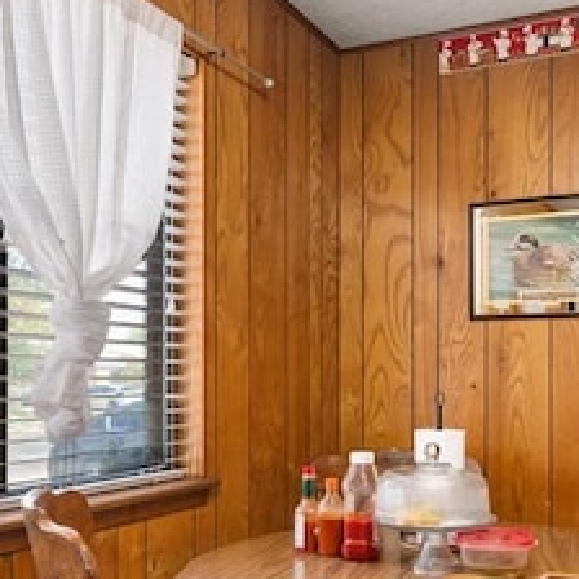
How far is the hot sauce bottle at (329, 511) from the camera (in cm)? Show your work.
Edges: (329, 476), (329, 557)
True size ≈ 19.2 cm
Size in pixels = 557 − 476 = 81 px
Focal length ≈ 810 px
Depth = focal length × true size ÷ size in pixels = 810 × 19.2 ÷ 81 = 192.0 cm
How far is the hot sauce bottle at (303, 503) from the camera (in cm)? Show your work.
Edges: (309, 464), (302, 551)
True size ≈ 21.5 cm
Size in pixels = √((309 − 302)² + (551 − 464)²) = 87 px
Depth = focal length × true size ÷ size in pixels = 810 × 21.5 ÷ 87 = 200.2 cm
